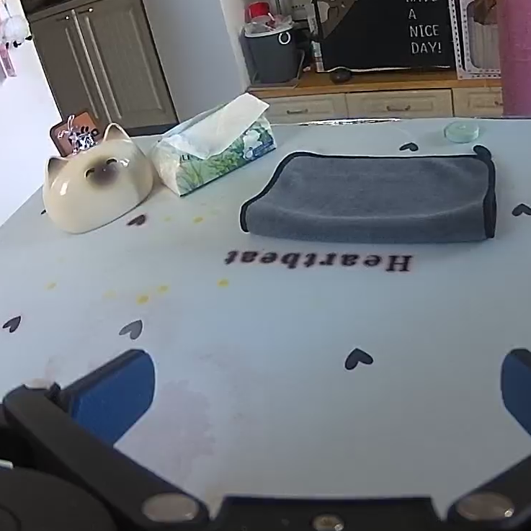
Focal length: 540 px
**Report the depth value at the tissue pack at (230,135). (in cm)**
78.6 cm.

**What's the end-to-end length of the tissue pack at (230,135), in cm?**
18.6 cm.

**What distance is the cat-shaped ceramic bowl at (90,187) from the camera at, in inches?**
28.3 in.

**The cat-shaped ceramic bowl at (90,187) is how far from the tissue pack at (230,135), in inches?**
8.8 in.

